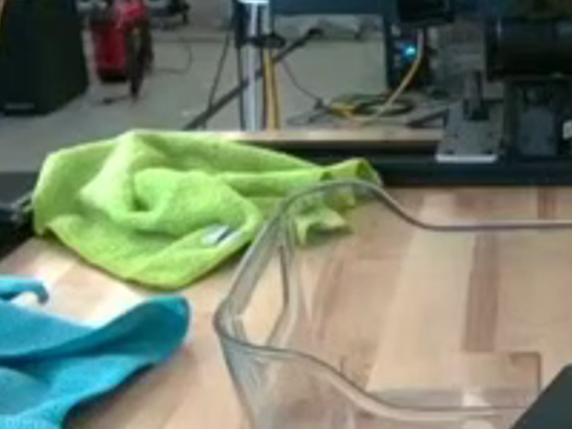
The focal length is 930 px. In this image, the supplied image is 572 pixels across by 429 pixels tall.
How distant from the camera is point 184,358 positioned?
0.443 metres

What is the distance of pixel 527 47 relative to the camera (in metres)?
0.551

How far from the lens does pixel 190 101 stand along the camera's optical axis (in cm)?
355.3

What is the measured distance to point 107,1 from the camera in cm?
403.9

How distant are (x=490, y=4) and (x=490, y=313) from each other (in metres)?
0.220

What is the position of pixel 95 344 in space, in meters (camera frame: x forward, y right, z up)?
(0.476, -0.086, -0.063)

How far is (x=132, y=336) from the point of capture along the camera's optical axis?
474 millimetres

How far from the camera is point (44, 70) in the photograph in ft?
12.338

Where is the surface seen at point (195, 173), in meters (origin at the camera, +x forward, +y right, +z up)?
(0.654, -0.055, 0.027)

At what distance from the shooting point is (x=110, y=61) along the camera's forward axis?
154.20 inches

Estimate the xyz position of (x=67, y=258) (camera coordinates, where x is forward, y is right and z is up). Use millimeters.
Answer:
(627, -130, -28)

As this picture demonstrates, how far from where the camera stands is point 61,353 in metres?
0.462

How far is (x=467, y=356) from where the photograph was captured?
38.0 centimetres
